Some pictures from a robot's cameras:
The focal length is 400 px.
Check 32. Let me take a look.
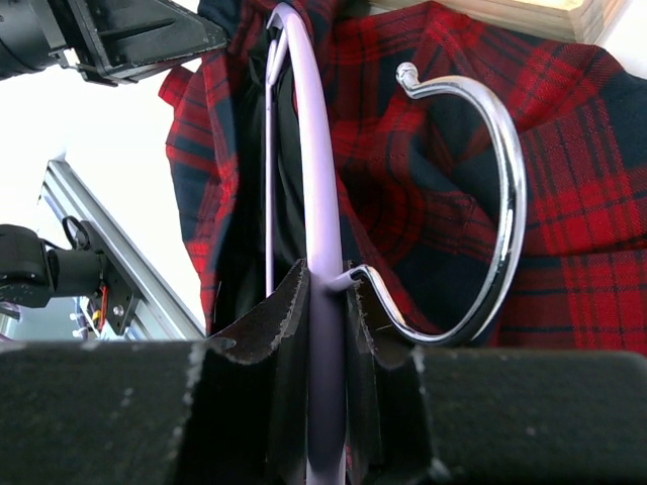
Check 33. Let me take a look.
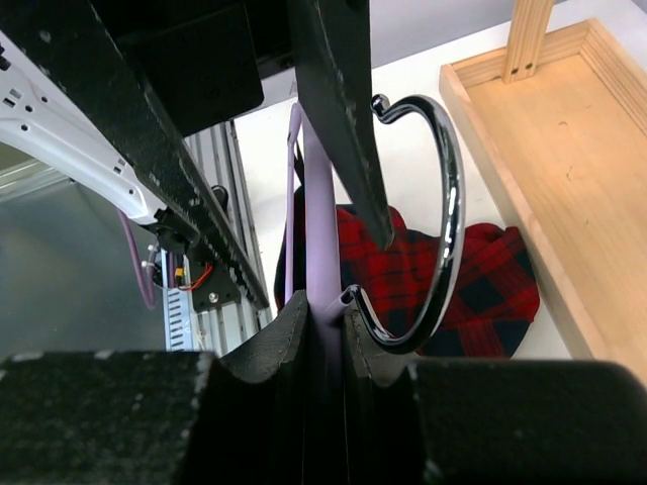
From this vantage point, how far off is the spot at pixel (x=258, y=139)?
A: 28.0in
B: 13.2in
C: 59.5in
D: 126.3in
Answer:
A: 28.0in
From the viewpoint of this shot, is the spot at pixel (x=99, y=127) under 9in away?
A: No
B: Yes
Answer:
B: Yes
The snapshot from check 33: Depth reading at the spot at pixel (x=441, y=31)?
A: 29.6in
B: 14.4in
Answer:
A: 29.6in
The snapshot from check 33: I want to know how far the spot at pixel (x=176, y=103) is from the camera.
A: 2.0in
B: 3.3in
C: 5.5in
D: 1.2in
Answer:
C: 5.5in
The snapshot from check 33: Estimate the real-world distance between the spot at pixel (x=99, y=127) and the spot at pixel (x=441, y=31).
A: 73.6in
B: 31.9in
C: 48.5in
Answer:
B: 31.9in
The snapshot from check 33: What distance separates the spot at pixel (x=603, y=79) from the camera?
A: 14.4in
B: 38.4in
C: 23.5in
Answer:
C: 23.5in
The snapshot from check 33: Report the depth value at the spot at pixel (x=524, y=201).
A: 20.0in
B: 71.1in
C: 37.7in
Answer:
A: 20.0in
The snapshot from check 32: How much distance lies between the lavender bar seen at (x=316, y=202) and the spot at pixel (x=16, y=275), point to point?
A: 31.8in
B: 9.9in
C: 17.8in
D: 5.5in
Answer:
C: 17.8in
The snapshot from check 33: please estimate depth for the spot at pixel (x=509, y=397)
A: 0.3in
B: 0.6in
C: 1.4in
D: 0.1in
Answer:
C: 1.4in
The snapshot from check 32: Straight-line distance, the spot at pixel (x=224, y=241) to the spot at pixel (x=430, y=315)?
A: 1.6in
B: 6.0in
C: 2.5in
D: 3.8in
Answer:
B: 6.0in
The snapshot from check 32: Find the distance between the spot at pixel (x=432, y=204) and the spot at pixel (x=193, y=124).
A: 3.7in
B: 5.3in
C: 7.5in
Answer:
C: 7.5in
